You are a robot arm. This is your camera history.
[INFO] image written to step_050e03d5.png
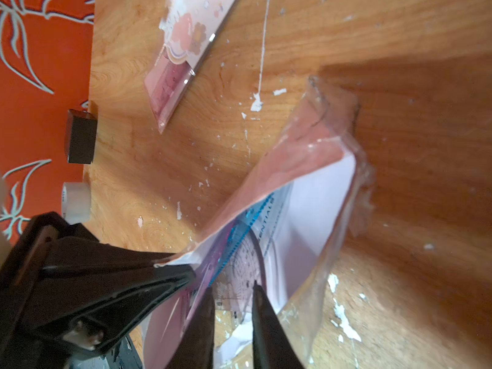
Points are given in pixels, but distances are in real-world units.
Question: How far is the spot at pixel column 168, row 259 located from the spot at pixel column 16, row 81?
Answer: 62.2cm

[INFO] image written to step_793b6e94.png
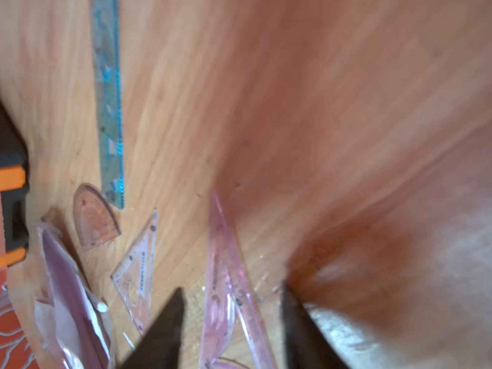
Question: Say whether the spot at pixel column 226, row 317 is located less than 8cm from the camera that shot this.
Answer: no

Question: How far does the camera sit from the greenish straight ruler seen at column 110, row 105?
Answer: 14.0cm

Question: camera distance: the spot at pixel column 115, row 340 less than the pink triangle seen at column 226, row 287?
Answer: no

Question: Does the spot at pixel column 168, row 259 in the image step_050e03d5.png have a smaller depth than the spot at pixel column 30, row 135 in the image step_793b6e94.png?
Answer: yes

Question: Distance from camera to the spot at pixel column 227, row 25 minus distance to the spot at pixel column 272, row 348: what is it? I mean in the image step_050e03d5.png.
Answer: 11.6cm

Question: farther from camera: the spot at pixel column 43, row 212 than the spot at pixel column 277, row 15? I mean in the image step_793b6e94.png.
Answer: yes

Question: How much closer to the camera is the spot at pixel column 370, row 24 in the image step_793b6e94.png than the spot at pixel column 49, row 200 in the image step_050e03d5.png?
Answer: 46.7cm

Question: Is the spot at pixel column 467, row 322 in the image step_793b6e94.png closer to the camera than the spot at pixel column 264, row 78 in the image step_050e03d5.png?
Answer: yes

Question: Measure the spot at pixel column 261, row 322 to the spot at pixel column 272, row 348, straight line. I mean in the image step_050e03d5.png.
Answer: 1.1cm

